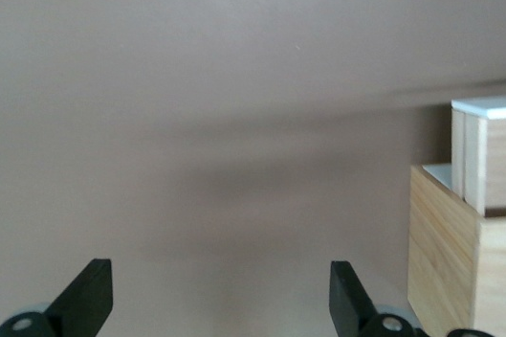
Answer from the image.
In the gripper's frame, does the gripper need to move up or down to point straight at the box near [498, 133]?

up

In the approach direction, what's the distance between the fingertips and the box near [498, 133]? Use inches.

9.9 in

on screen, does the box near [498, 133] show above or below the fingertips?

above

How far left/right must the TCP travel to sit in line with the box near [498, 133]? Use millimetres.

right by 292 mm

